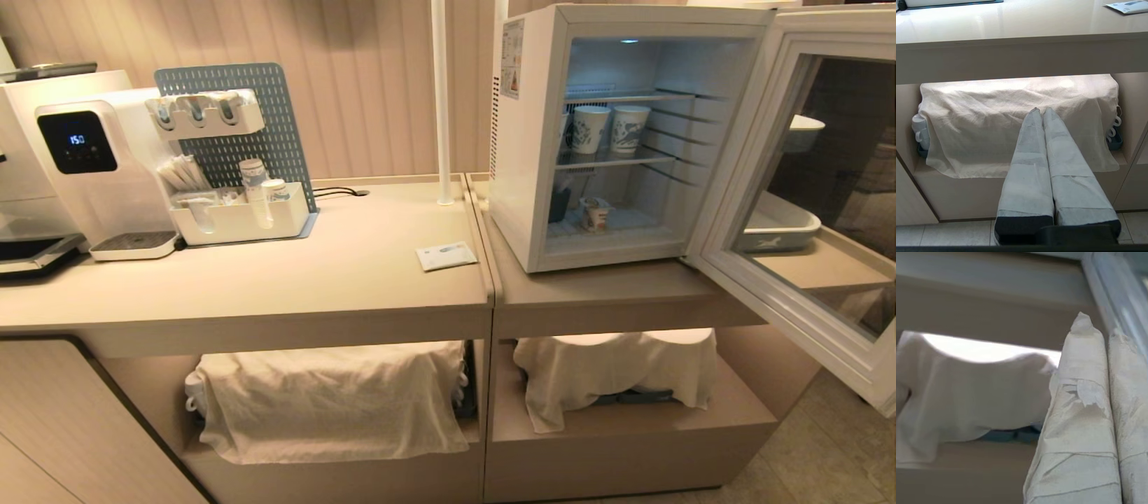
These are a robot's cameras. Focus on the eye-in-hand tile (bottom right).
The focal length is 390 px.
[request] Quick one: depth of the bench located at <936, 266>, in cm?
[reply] 56.2 centimeters
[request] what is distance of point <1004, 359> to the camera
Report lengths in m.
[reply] 0.821 meters
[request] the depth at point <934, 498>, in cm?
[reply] 99.1 centimeters
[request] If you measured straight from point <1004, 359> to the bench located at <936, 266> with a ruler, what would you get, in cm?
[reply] 29.6 centimeters
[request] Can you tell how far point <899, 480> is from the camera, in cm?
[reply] 92.2 centimeters
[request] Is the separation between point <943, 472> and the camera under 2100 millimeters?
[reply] yes
